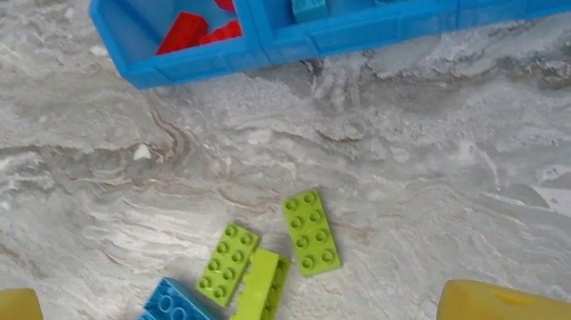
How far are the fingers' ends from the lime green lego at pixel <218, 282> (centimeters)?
25.9

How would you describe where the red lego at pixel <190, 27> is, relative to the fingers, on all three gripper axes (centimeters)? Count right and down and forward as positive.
[-4.8, -0.2, +38.5]

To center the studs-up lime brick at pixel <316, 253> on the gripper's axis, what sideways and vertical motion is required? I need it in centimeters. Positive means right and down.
[+6.2, +13.6]

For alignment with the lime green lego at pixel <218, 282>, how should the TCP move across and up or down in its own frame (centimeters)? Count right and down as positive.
[-1.4, +17.3]

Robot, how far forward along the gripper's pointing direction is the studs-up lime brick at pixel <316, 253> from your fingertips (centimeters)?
18.2

